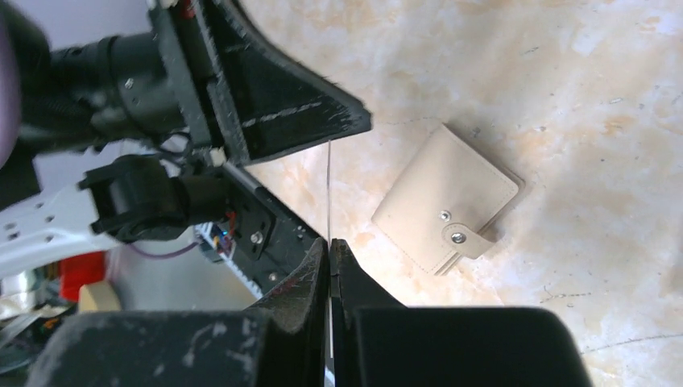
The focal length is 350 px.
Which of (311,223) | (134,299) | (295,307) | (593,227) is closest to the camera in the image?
(295,307)

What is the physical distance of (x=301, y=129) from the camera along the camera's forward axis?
20.9cm

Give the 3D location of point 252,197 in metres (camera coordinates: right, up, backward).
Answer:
(-0.109, -0.002, -0.425)

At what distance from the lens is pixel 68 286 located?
72.3 centimetres

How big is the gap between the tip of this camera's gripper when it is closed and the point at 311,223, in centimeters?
23.4

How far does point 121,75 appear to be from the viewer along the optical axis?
0.594 feet

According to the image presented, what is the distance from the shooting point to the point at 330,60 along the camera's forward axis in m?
0.338

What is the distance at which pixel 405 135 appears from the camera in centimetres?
30.0

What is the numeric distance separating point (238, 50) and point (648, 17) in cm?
23.3

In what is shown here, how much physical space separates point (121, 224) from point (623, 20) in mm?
421

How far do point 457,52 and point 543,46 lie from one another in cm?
5.9

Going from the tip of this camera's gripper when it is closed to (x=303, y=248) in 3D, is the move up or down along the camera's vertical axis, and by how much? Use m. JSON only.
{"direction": "down", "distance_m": 0.039}

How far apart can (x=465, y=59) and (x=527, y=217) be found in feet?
0.413

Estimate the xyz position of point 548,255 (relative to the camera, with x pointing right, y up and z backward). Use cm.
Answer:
(14.6, -4.2, -24.4)

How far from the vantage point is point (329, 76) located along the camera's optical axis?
341mm

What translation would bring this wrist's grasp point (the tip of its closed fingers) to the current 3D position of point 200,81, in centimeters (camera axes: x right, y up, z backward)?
(-7.0, 8.0, -3.4)

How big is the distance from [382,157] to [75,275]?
2.456ft

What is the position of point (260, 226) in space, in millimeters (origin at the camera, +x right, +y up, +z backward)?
(-97, -36, -417)

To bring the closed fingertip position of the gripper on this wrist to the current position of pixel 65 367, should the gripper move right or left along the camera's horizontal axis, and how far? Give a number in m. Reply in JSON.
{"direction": "left", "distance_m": 0.020}

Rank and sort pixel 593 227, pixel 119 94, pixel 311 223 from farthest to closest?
pixel 311 223 → pixel 593 227 → pixel 119 94

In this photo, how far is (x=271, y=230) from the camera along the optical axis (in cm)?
41.2

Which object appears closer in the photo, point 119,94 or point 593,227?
point 119,94

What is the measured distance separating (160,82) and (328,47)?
19.3 cm

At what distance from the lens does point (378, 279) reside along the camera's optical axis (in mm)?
336

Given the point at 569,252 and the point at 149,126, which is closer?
the point at 149,126

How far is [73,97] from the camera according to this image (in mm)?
182

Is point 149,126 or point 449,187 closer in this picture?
point 149,126
